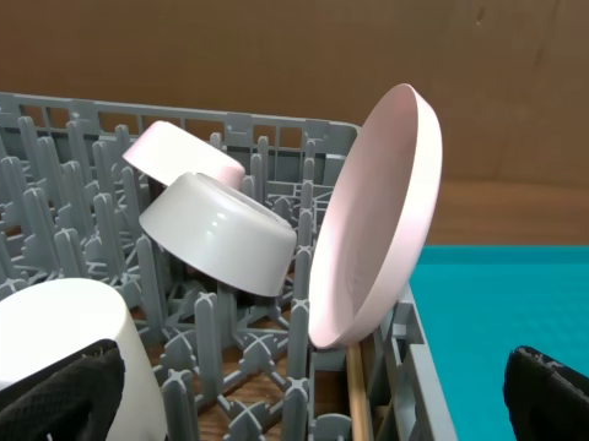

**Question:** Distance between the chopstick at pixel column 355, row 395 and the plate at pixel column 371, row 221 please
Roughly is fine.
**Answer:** about 13 cm

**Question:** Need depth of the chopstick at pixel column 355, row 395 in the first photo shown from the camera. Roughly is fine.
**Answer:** about 24 cm

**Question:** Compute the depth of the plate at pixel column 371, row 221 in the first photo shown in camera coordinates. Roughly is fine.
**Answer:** about 31 cm

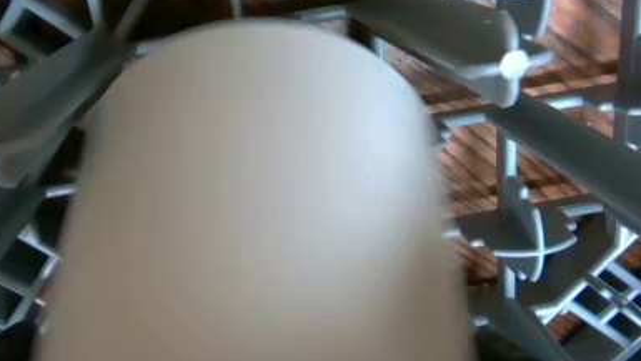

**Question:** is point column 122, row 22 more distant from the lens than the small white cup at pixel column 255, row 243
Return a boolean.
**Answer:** true

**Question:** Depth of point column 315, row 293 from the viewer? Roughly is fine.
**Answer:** about 7 cm

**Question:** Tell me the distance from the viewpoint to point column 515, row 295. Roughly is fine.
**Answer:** about 20 cm

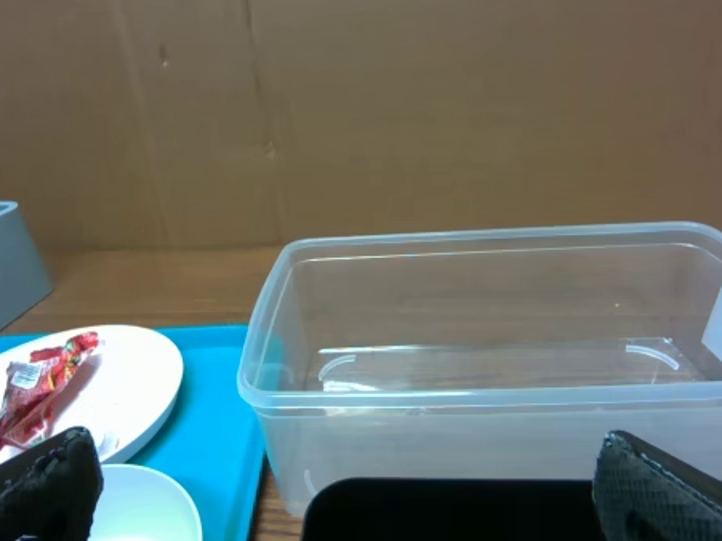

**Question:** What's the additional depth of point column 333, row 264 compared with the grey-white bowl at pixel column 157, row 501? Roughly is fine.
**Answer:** about 14 cm

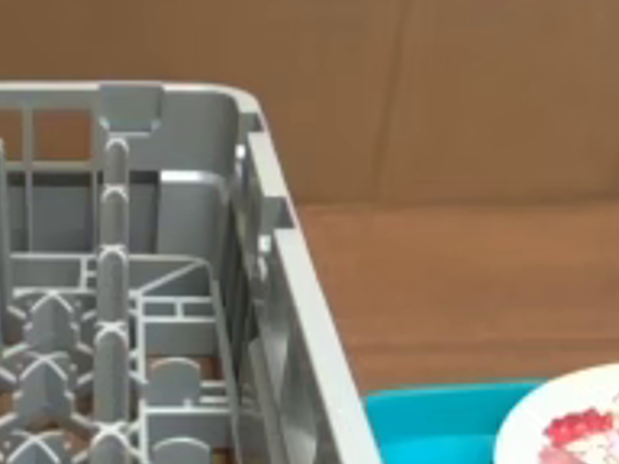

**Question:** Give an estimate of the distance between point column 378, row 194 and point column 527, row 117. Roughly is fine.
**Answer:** about 9 cm

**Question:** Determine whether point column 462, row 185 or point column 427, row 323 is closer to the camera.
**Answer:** point column 427, row 323

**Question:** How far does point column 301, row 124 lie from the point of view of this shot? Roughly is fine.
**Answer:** about 62 cm

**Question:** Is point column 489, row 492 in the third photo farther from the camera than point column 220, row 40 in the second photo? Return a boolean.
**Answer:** true

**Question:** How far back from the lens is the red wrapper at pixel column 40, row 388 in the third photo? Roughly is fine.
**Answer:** about 37 cm

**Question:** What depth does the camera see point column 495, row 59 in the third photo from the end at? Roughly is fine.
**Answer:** about 8 cm

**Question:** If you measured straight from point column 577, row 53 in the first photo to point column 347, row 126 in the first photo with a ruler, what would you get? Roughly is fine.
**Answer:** about 35 cm

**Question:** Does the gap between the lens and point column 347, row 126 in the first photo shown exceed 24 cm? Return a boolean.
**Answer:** true

